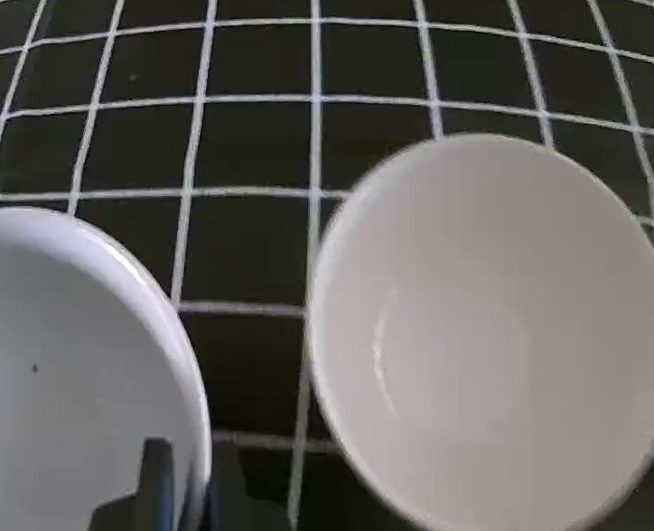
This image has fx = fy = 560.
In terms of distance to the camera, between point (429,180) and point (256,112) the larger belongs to point (256,112).
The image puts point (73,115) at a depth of 23.5 cm.
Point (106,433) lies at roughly 14.1 cm from the camera.
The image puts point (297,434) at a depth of 18.9 cm.
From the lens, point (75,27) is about 25.5 cm away.
